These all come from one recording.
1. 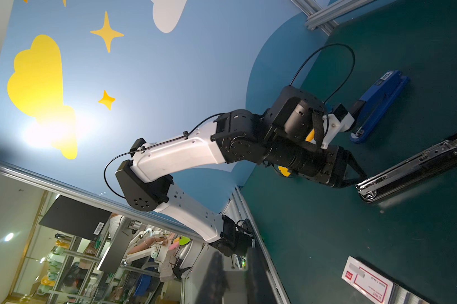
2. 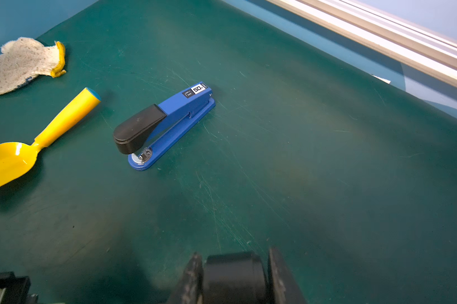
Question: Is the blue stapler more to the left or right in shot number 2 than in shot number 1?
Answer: left

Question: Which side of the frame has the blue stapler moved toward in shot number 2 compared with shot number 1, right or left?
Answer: left

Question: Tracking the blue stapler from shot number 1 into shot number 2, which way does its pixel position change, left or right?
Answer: left

